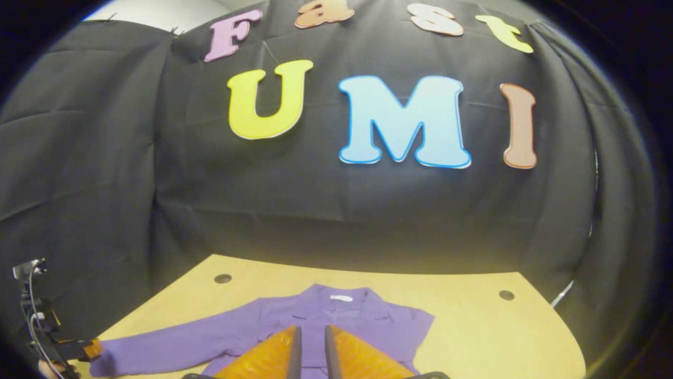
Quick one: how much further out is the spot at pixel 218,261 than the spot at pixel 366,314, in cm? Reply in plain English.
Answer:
Around 25.0 centimetres deeper.
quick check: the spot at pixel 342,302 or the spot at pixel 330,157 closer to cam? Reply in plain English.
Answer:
Going with the spot at pixel 342,302.
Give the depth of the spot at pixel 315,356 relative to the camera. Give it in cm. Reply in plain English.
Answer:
Looks like 27.1 centimetres.
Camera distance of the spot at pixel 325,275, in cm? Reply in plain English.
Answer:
The depth is 60.9 centimetres.
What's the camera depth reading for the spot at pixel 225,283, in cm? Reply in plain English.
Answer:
Estimated at 52.7 centimetres.
